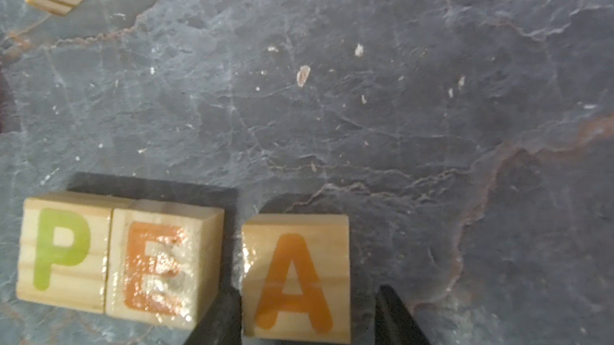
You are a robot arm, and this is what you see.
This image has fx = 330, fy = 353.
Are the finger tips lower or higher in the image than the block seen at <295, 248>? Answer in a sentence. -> The finger tips are lower in the image.
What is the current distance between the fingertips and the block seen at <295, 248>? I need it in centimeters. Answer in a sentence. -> The block seen at <295, 248> is located 1.9 cm from the end effector's fingertips.
